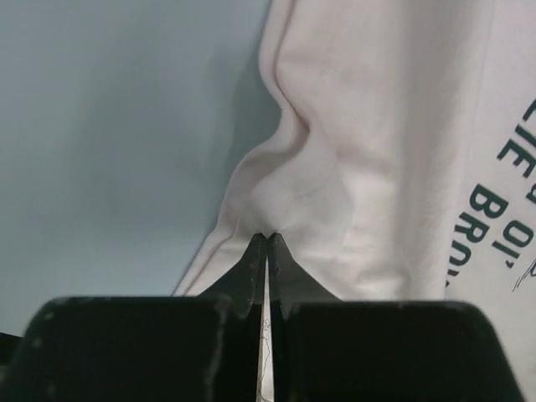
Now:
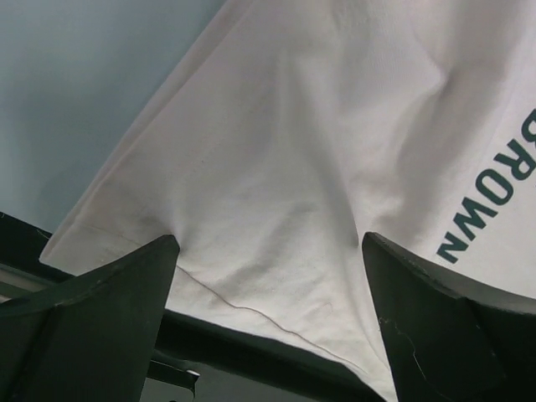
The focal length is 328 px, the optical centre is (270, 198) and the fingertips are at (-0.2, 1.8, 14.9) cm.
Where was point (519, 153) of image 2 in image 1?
[471, 222]
